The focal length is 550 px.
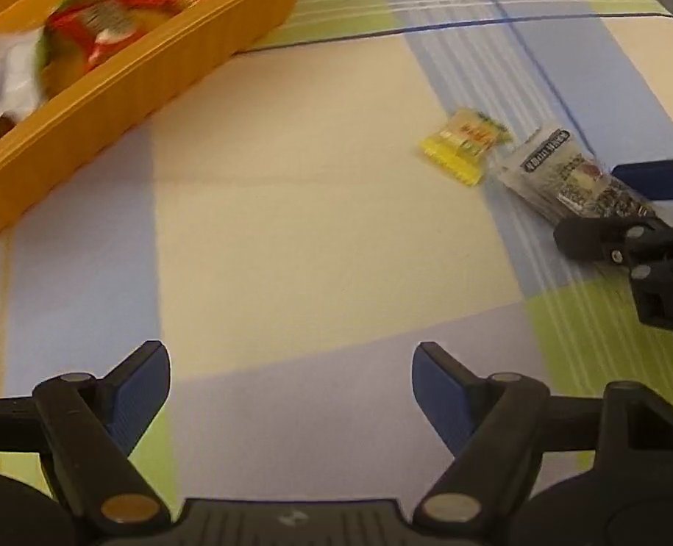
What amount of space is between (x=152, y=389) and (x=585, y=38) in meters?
0.329

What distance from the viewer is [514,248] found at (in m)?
0.234

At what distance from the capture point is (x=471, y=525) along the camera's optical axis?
0.200 feet

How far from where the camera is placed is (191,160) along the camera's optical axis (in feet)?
0.805

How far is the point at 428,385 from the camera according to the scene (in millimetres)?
127

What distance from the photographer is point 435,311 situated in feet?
0.717

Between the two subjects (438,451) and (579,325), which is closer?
(438,451)

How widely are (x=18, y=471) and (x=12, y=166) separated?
118 millimetres

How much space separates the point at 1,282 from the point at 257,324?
116mm

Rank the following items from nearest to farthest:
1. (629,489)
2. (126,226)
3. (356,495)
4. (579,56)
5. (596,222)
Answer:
(629,489) < (356,495) < (596,222) < (126,226) < (579,56)

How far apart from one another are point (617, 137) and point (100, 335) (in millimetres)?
277

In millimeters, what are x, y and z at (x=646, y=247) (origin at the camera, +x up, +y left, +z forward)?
(7, -110, 173)

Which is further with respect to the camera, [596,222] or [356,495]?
[596,222]

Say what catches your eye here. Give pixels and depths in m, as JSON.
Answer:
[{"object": "checked tablecloth", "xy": [306, 209], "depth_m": 0.237}]

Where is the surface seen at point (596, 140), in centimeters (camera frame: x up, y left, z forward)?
(6.8, -14.2, 26.8)

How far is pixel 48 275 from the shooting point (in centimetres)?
21.3

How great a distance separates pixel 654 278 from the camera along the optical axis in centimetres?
15.7

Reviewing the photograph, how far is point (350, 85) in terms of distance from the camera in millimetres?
274
